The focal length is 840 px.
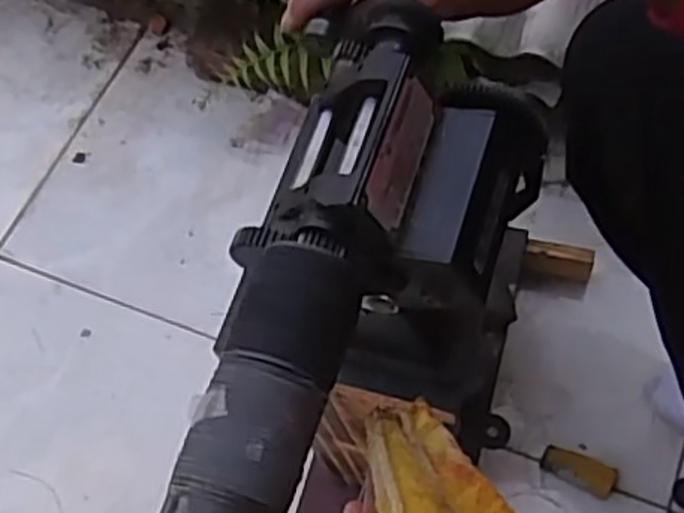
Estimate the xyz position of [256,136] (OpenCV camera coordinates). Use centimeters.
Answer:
(-10.5, -14.8, 105.3)

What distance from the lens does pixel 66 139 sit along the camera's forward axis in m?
1.077

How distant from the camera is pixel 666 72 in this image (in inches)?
24.79

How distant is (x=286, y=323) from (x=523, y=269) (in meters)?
0.662

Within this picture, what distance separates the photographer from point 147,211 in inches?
40.46

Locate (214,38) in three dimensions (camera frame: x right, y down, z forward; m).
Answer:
(-0.155, -0.267, 1.042)

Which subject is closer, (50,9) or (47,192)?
(47,192)

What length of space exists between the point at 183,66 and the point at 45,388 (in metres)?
0.446

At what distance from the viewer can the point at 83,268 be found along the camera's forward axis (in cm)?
99.8

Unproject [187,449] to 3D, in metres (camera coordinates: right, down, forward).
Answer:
(-0.054, 0.068, 0.300)

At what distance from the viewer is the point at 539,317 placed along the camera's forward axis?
0.929 metres

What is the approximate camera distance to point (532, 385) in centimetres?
87.7

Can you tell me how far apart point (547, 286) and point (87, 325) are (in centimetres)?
51.8

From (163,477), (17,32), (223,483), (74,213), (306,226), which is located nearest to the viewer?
(223,483)

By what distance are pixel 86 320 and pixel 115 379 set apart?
83 mm

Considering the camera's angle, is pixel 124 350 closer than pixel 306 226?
No

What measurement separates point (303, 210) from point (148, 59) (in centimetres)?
86.0

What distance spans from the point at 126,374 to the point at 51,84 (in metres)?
0.435

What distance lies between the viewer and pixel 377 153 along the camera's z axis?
1.124ft

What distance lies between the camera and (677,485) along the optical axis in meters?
0.806

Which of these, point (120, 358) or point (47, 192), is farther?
point (47, 192)

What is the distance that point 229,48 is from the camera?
3.428 ft

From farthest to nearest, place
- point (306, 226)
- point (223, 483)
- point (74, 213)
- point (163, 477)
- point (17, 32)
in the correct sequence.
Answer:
point (17, 32), point (74, 213), point (163, 477), point (306, 226), point (223, 483)
